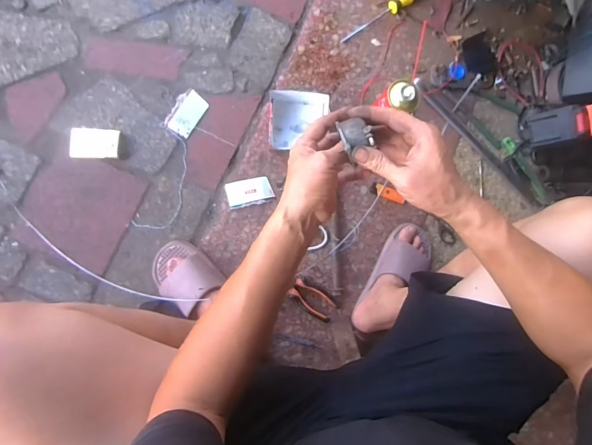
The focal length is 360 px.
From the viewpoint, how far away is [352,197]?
78.5cm

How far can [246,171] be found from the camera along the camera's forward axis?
773 mm

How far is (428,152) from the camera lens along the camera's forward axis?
1.160 ft

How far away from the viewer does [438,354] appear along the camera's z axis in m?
0.442

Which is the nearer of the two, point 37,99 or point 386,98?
point 386,98

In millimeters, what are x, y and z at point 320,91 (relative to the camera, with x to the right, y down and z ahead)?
(56, -285, 779)

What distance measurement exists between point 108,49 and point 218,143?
0.977ft

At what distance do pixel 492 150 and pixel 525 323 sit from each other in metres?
0.566

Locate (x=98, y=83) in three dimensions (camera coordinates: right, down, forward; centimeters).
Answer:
(-40.3, -28.7, 78.0)

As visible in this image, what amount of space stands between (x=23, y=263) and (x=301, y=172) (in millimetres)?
669

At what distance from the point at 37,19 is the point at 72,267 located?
513 millimetres

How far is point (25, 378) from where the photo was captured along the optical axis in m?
0.329

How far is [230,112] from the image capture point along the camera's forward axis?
2.561 feet

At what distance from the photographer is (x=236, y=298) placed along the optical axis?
0.381m

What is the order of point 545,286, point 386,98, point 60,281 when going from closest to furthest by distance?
point 545,286, point 386,98, point 60,281

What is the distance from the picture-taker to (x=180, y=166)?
77.4 centimetres

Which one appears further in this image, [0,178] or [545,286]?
[0,178]

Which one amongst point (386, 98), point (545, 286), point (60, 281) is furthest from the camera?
point (60, 281)

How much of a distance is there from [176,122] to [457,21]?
680 mm

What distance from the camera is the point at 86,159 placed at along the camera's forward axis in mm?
774

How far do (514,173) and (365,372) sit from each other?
2.020 feet

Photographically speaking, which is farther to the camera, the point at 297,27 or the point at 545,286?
the point at 297,27

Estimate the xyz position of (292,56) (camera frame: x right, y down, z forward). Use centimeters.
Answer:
(-0.4, -36.2, 78.8)
